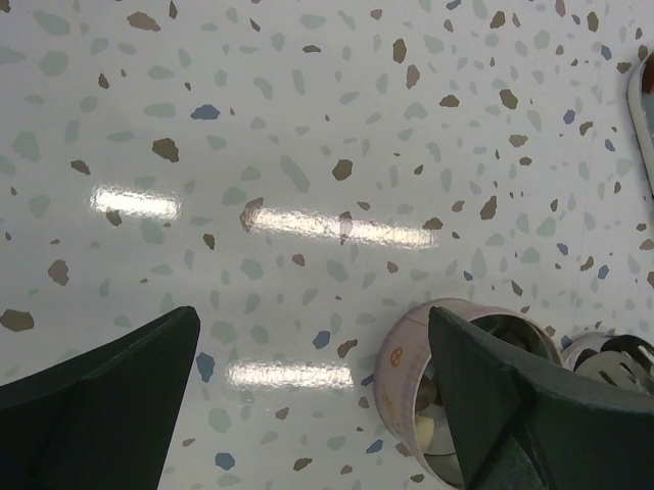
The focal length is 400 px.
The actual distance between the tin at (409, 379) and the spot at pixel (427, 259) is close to 4.2 inches.
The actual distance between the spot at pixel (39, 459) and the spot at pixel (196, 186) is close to 9.4 inches.
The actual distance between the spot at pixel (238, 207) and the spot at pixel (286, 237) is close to 1.6 inches.
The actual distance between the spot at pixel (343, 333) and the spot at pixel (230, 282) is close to 3.9 inches.
